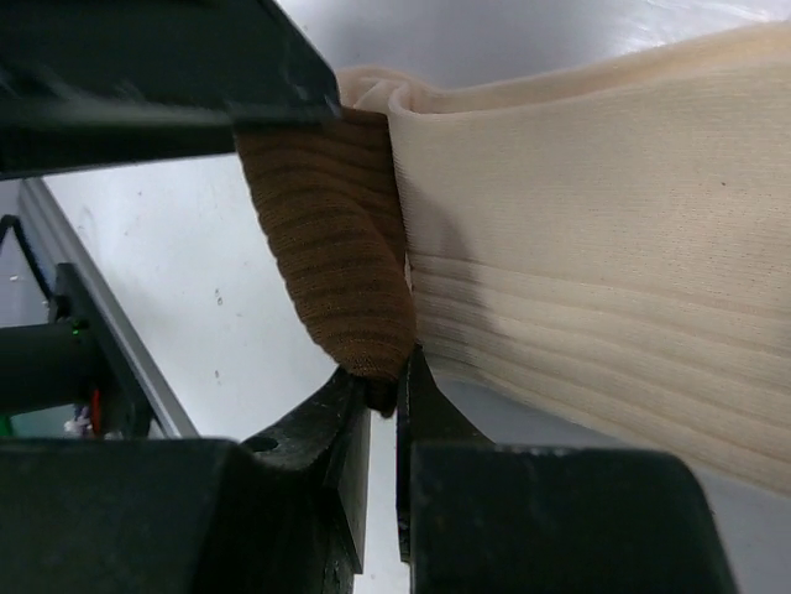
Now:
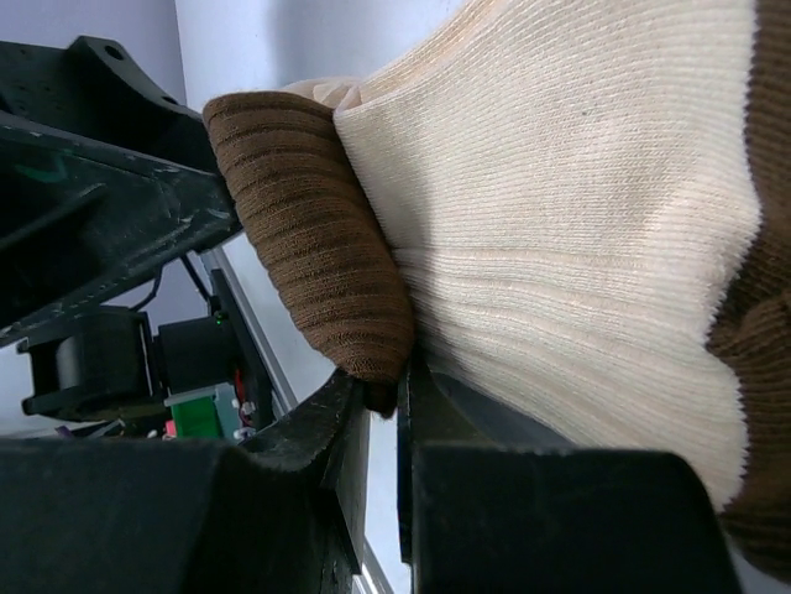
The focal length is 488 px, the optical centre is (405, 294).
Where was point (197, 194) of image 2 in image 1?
moved
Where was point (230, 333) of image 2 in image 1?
[92, 346]
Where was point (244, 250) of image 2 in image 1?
[131, 258]
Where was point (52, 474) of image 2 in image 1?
on the gripper
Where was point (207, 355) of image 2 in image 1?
[56, 377]
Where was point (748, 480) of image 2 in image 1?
out of view
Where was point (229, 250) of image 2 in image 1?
[96, 252]
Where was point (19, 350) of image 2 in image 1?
out of view
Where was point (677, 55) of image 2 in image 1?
out of view
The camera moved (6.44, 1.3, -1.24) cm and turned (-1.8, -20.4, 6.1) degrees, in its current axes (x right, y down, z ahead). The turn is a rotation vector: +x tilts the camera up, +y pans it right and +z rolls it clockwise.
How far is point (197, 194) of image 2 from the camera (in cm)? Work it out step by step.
Match in image 1: it moved, so can't triangulate
Estimated depth ~ 12.8 cm
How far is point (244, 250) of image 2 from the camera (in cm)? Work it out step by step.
Match in image 1: (131, 258)
Lens distortion: small
Corrected for the turn = (131, 258) rotated by (1.8, 20.4, -6.1) degrees = (325, 265)
Parallax in x = 325 - 244 = 81 px
Pixels from centre = 325 - 405 = -80 px
Depth = (focal length * move right - pixels from centre * move ahead) / parallax = (488 * 6.44 - (-80) * (-1.24)) / 81 = (3142.72 - 99.2) / 81 = 3043.52 / 81 = 37.6 cm
